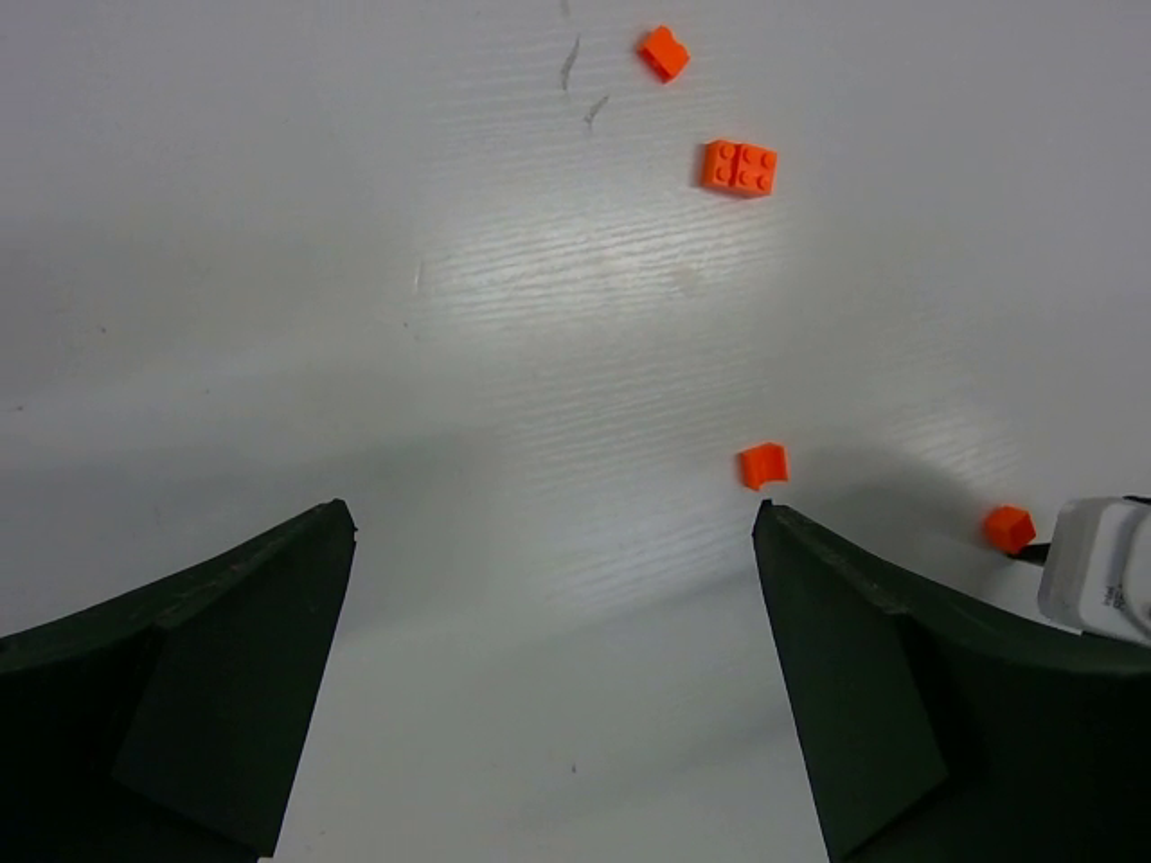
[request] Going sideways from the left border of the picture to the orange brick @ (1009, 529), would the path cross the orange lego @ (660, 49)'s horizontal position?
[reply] yes
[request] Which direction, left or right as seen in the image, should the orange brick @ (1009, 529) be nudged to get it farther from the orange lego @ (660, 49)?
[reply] right
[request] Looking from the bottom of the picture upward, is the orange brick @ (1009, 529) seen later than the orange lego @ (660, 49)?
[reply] no
